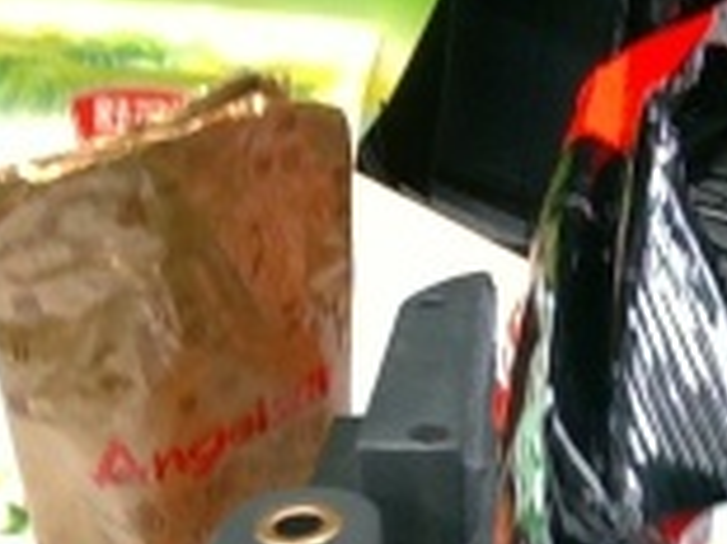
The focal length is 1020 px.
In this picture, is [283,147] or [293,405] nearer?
[283,147]

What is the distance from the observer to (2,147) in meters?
0.30

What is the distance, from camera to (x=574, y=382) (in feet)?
0.33

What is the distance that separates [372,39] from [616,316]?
0.23 meters

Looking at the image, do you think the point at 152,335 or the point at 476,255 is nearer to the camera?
the point at 152,335

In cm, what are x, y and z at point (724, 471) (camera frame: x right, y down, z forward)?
(3.7, 2.0, 9.9)

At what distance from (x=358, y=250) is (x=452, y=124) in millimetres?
1287

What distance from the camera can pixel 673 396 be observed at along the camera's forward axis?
102 millimetres

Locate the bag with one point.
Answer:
(640, 335)

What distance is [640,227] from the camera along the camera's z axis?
4.23 inches

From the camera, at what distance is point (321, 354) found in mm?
260

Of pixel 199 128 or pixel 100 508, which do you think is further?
pixel 100 508

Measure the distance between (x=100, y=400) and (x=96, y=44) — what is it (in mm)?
111

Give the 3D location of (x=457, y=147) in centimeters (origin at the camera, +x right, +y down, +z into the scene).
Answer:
(16.9, -21.7, 178.1)

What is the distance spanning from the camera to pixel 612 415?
100 millimetres

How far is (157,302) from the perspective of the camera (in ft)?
0.73

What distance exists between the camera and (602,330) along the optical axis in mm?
103

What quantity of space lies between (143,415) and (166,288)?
3.0cm
